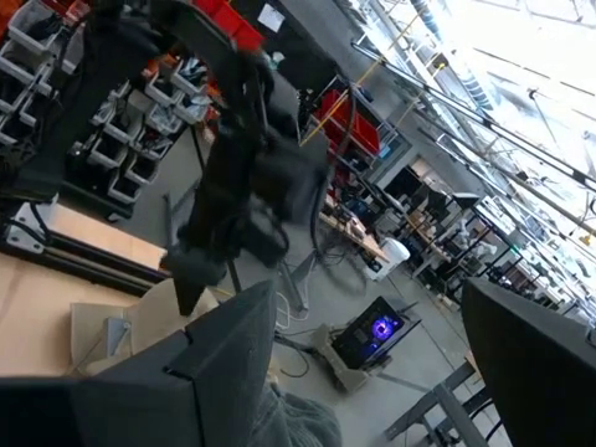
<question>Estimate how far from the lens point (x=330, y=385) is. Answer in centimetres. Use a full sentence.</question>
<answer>The estimated depth of point (x=330, y=385) from the camera is 273.3 cm.</answer>
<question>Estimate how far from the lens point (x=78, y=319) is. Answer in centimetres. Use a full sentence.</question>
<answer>The estimated depth of point (x=78, y=319) from the camera is 60.7 cm.</answer>
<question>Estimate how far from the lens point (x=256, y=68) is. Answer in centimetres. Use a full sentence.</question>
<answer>The estimated depth of point (x=256, y=68) from the camera is 39.4 cm.</answer>
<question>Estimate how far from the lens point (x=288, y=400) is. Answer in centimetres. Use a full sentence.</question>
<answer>The estimated depth of point (x=288, y=400) from the camera is 43.8 cm.</answer>
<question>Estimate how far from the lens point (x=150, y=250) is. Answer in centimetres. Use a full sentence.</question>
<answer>The estimated depth of point (x=150, y=250) from the camera is 91.6 cm.</answer>
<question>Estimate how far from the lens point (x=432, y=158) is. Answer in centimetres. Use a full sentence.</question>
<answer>The estimated depth of point (x=432, y=158) from the camera is 546.3 cm.</answer>
